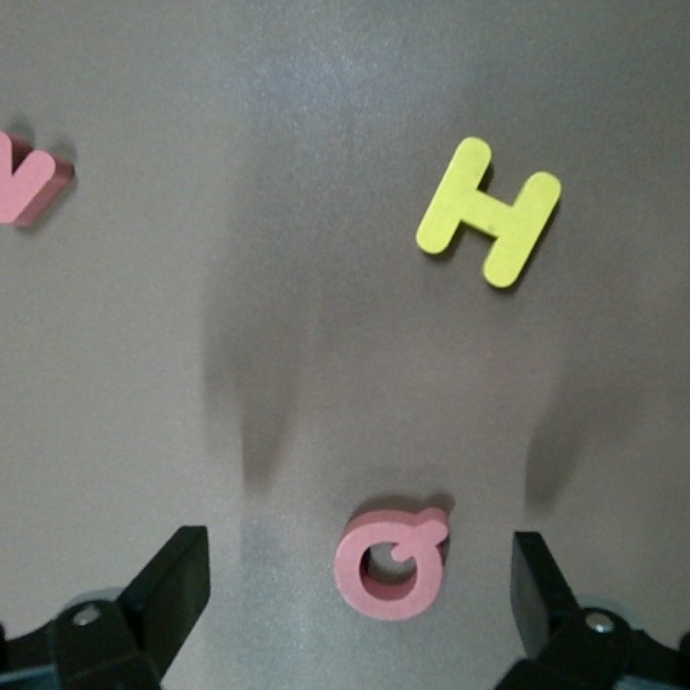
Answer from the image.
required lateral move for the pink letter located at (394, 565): Right
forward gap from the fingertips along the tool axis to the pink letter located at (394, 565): 0.007 m
